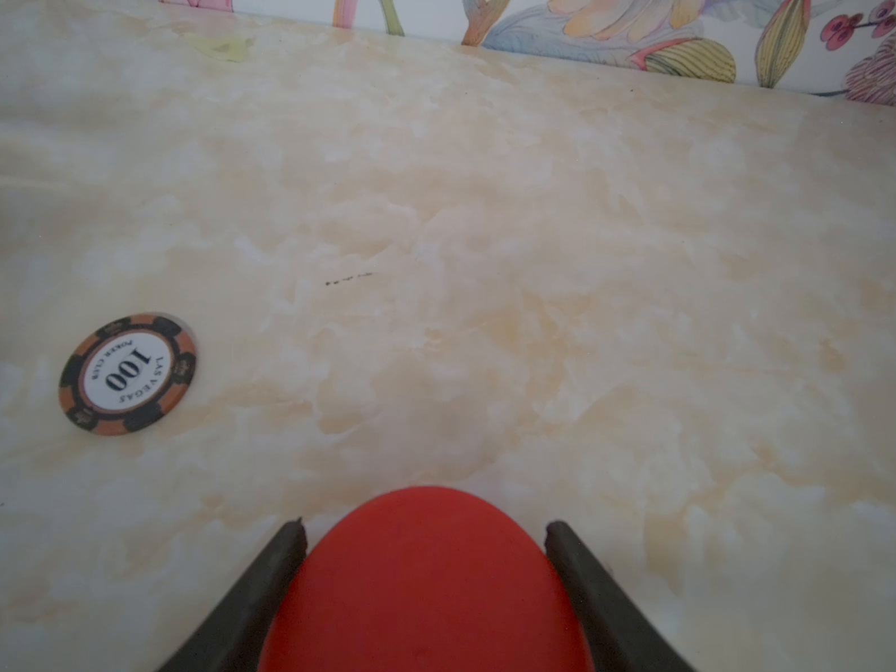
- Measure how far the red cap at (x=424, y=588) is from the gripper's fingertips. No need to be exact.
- Roughly 2 cm.
